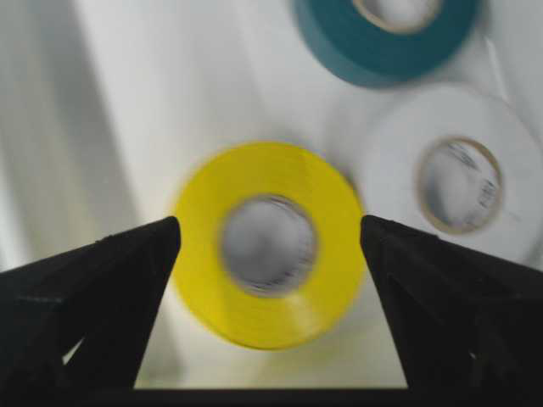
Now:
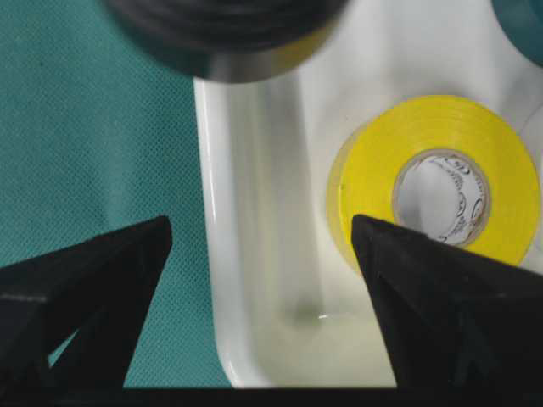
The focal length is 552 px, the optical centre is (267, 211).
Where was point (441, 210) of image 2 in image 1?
[284, 252]
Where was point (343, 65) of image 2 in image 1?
[163, 126]
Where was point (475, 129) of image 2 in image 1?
[293, 174]
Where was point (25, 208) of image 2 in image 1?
out of view
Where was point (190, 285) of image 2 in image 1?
hidden
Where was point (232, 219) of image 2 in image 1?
hidden
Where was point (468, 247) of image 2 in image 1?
[303, 291]
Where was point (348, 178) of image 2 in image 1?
hidden
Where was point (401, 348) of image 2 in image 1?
on the gripper
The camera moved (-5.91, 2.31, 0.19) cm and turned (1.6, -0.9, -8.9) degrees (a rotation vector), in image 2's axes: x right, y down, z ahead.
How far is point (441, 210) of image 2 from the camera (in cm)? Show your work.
Same point in image 1: (284, 252)
Lens distortion: small
Corrected for the turn = (284, 252) rotated by (-1.6, 0.9, 8.9) degrees = (285, 270)
Shift in x = 285 - 441 = -156 px
Pixels from centre = 285 - 267 = 18 px
Depth = (focal length * move right - pixels from centre * move ahead) / shift = (552 * (-5.91) - 18 * 0.19) / (-156) = (-3262.32 - 3.42) / (-156) = -3265.74 / (-156) = 20.9 cm
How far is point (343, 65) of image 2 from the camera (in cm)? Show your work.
Same point in image 1: (163, 126)
Lens distortion: small
Corrected for the turn = (163, 126) rotated by (-1.6, 0.9, 8.9) degrees = (185, 128)
Shift in x = 185 - 343 = -158 px
Pixels from centre = 185 - 267 = -82 px
Depth = (focal length * move right - pixels from centre * move ahead) / shift = (552 * (-5.91) - (-82) * 0.19) / (-158) = (-3262.32 - (-15.58)) / (-158) = -3246.74 / (-158) = 20.5 cm
